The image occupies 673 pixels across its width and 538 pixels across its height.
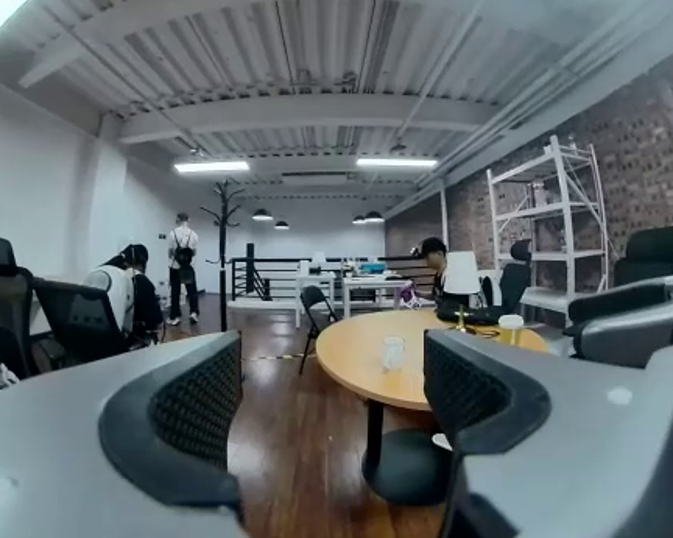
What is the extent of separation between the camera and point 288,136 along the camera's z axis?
3.286 metres

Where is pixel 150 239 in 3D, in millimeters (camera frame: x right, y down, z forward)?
(-3272, -399, 3472)

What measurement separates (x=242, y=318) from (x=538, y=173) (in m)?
4.443

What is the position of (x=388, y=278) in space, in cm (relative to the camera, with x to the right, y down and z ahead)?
(67.0, 12.9, 302.2)

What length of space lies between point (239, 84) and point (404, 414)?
3.361 m

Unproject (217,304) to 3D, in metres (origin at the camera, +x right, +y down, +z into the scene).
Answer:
(-2.375, 0.780, 4.481)

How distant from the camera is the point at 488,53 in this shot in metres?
1.420

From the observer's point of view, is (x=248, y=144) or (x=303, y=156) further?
(x=303, y=156)

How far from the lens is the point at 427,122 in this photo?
7.490 feet

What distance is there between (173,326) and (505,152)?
5239 millimetres

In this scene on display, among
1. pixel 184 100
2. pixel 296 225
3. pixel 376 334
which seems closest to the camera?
pixel 376 334

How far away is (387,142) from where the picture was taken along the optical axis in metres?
3.554

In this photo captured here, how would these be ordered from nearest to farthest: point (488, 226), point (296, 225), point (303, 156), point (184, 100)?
1. point (184, 100)
2. point (488, 226)
3. point (303, 156)
4. point (296, 225)

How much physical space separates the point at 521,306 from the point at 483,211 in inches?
60.95

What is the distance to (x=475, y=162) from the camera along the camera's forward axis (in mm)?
3217

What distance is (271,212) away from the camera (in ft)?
15.351

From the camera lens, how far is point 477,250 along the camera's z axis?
351.9 cm

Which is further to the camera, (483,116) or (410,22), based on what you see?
(483,116)

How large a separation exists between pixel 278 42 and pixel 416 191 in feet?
13.503

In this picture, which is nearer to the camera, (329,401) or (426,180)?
(329,401)

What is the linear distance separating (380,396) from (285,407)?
125.3 cm

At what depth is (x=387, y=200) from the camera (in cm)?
476.0

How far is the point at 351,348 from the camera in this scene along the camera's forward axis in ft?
3.141
